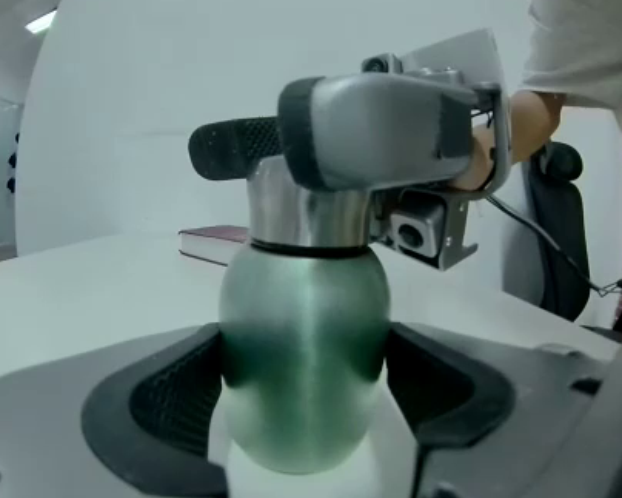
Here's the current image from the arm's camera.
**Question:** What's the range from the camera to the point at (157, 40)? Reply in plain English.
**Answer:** The camera is separated from the point at (157, 40) by 45.1 centimetres.

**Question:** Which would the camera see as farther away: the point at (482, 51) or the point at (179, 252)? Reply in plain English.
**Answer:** In terms of distance to the camera, between the point at (482, 51) and the point at (179, 252) the larger belongs to the point at (179, 252).

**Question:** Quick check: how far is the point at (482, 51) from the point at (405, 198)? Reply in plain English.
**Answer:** The segment joining the point at (482, 51) and the point at (405, 198) has a length of 10.3 centimetres.

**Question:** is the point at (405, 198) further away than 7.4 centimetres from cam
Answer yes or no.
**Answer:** yes

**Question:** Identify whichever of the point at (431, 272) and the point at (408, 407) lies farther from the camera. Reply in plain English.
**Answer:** Between the point at (408, 407) and the point at (431, 272), the one that lies farther from the camera is the point at (431, 272).

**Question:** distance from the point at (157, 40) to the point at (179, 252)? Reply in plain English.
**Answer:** The vector from the point at (157, 40) to the point at (179, 252) has a length of 65.4 centimetres.

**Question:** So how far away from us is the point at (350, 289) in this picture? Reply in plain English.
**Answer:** The camera sees the point at (350, 289) at a depth of 9.1 centimetres.

